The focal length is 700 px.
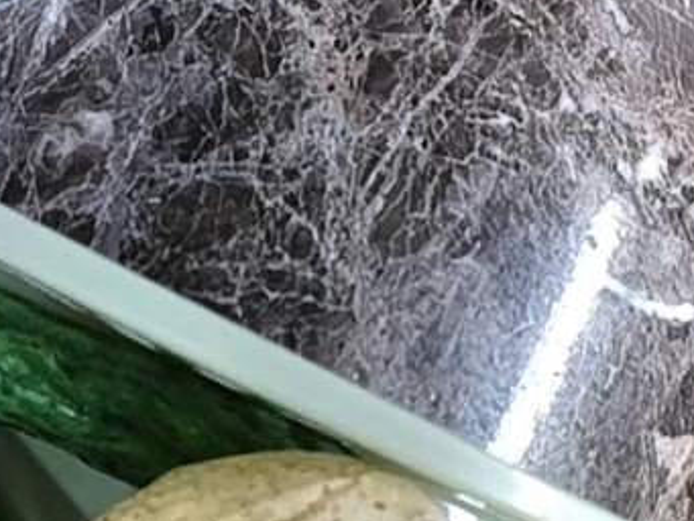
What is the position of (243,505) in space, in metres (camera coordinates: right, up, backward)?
(-0.013, -0.031, -0.083)

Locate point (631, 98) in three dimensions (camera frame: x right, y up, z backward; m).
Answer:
(0.082, 0.047, -0.187)

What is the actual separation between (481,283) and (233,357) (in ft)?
0.350

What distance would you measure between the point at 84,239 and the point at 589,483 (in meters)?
0.142

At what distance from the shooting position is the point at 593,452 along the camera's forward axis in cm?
17.3

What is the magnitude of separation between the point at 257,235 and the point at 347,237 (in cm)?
2.1

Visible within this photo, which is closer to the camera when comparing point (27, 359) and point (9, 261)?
point (9, 261)

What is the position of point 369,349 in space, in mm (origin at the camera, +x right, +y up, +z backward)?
(5, -21, -164)

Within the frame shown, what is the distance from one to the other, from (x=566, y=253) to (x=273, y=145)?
80 millimetres

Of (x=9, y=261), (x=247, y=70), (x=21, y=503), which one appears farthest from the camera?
(x=247, y=70)

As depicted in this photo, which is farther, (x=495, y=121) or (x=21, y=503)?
(x=495, y=121)

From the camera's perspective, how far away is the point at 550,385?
17.2cm

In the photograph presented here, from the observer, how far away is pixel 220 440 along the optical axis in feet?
0.418

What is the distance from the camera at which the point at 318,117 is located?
0.168 metres

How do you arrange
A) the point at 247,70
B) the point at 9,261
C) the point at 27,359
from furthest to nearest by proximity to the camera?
the point at 247,70, the point at 27,359, the point at 9,261

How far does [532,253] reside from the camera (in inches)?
6.89

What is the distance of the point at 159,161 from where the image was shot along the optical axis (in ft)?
0.521

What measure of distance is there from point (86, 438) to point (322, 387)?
0.224ft

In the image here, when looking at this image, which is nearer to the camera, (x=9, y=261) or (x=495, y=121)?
(x=9, y=261)

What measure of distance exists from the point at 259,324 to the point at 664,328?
0.111 metres

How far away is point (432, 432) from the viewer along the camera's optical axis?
0.079 m

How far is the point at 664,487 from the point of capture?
0.176 m

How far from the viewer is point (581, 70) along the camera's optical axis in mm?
185
